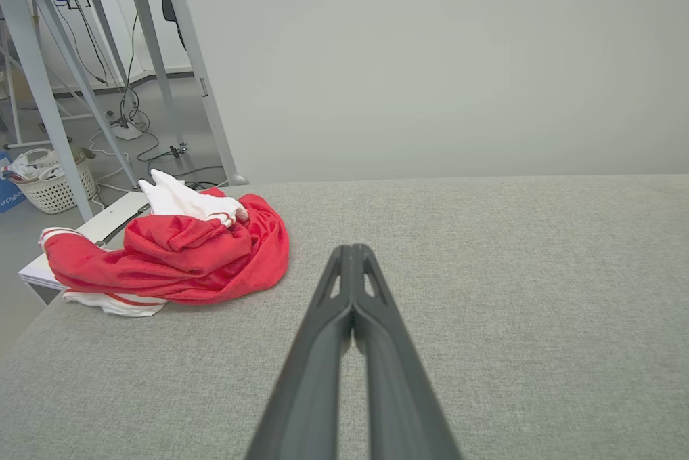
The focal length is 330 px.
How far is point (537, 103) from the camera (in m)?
0.567
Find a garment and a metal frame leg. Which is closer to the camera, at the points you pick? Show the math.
Garment: at (190, 261), depth ≈ 26.1 cm
Metal frame leg: at (18, 24), depth ≈ 72.6 cm
Compare the depths: 26.1 < 72.6
Answer: garment
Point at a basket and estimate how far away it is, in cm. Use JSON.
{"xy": [49, 194], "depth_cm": 114.2}
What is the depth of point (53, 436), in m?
0.218
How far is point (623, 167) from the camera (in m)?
0.611
